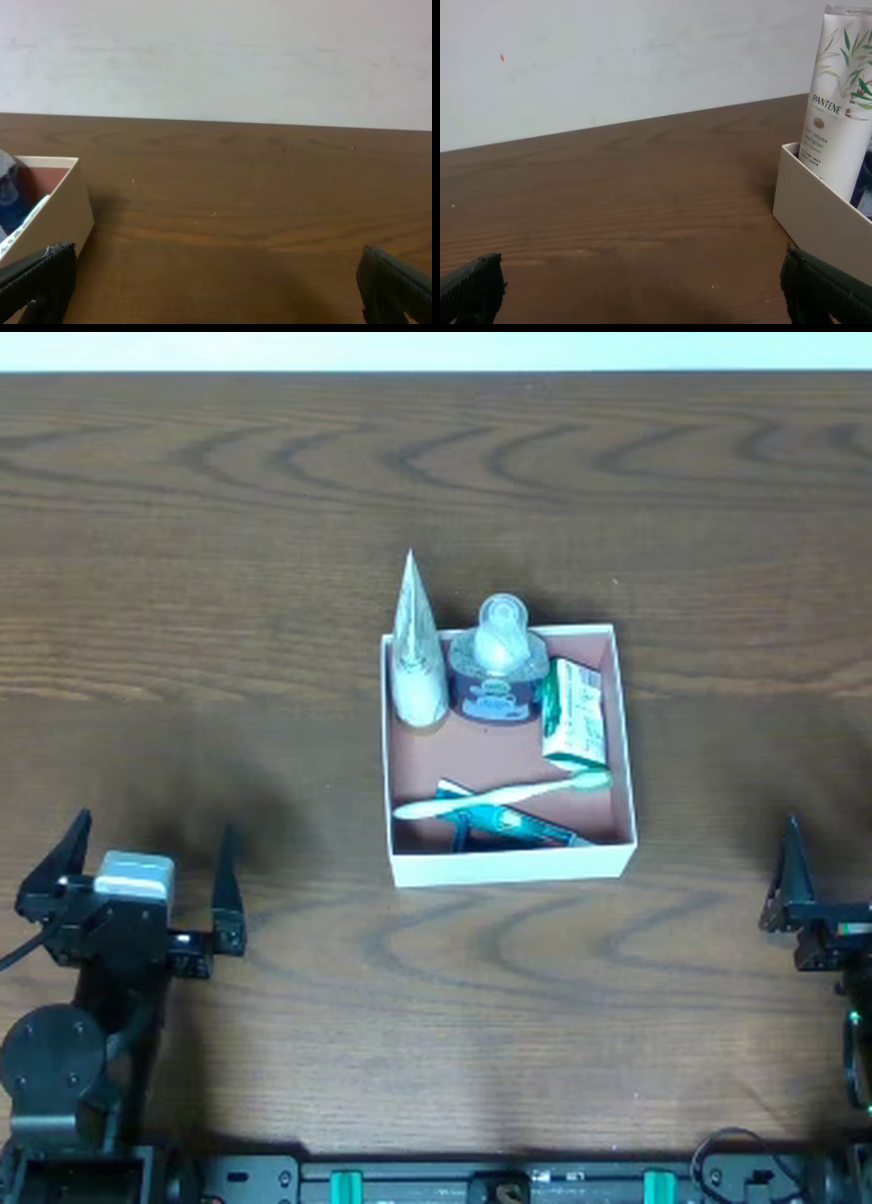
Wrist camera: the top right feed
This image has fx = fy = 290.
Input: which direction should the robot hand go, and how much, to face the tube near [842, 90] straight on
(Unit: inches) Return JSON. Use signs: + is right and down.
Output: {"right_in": 6.1, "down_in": -1.0}
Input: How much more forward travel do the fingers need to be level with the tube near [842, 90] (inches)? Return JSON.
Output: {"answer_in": 5.9}
